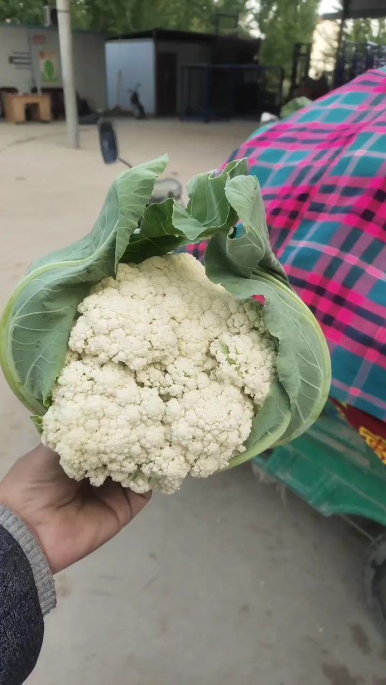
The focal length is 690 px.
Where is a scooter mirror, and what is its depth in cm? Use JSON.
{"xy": [107, 141], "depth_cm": 246.1}
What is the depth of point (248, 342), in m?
1.589
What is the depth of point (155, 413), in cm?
157.2
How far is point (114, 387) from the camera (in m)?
1.569
